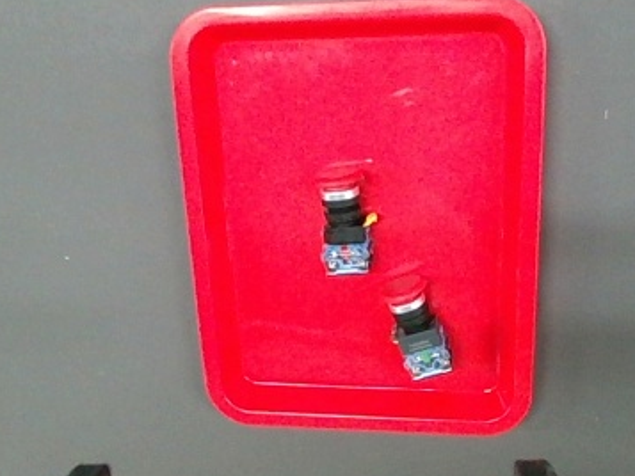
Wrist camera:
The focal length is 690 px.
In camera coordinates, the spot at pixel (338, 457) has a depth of 60.5 cm.
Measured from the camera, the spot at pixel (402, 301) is 53.4 cm away.
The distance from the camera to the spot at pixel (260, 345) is 59.1 cm.
